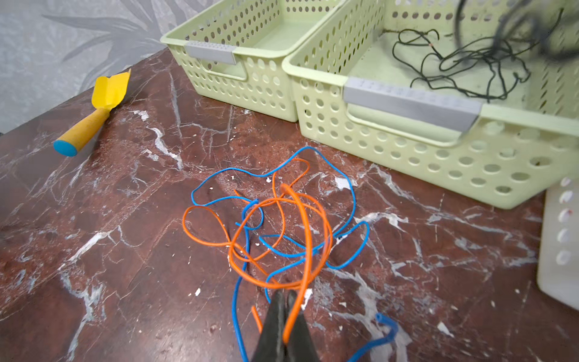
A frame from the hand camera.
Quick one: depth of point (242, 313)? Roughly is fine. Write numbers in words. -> Fifteen centimetres.
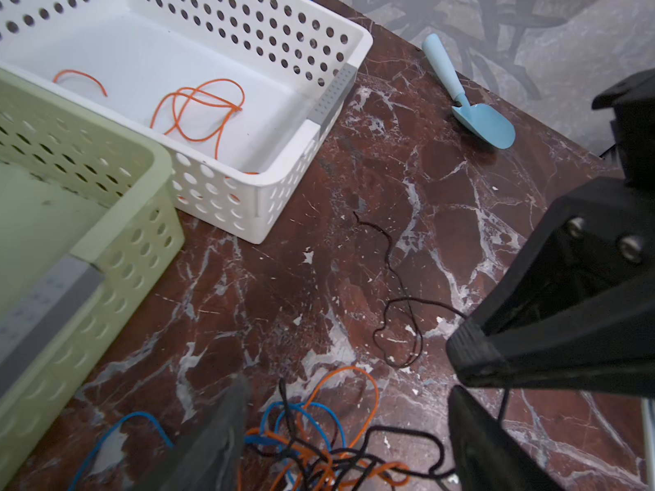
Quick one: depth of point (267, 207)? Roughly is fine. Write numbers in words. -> Nineteen centimetres.
